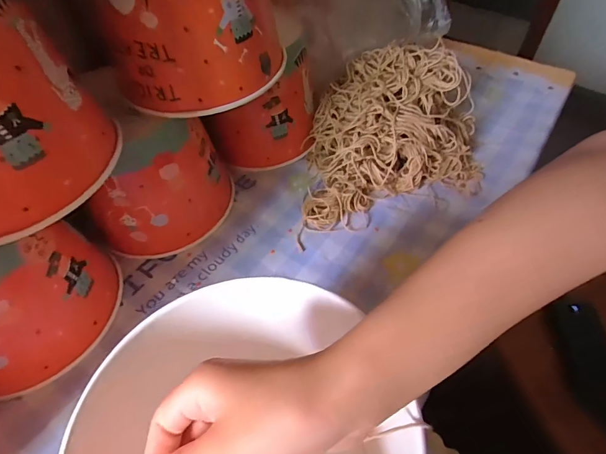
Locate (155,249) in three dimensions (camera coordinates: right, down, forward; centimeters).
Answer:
(-15.1, 2.3, 39.7)

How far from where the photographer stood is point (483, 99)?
545 millimetres

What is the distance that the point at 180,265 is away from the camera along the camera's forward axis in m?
0.397

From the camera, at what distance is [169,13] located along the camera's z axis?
27.1 centimetres

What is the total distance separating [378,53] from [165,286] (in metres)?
0.352

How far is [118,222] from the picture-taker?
0.375m

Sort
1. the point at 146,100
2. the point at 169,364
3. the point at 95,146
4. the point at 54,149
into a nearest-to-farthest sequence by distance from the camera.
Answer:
the point at 169,364
the point at 54,149
the point at 95,146
the point at 146,100

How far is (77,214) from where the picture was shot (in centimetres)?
37.1

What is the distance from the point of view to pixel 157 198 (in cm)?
36.1

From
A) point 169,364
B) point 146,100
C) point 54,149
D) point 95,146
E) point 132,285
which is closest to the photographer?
point 169,364

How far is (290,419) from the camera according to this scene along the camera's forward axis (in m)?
0.138

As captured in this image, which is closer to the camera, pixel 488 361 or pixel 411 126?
pixel 411 126

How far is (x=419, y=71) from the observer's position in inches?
16.80

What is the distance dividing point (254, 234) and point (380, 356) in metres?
0.288

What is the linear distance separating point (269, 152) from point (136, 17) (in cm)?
20.9

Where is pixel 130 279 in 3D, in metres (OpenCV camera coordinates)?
(-0.173, 0.053, 0.389)

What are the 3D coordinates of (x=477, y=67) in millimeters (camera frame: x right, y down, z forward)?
(274, -249, 583)

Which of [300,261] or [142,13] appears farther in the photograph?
[300,261]

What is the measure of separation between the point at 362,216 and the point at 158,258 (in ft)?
0.732

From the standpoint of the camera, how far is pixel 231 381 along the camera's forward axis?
156mm

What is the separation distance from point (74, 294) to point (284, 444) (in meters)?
0.259

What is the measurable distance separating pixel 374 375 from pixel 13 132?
239 mm
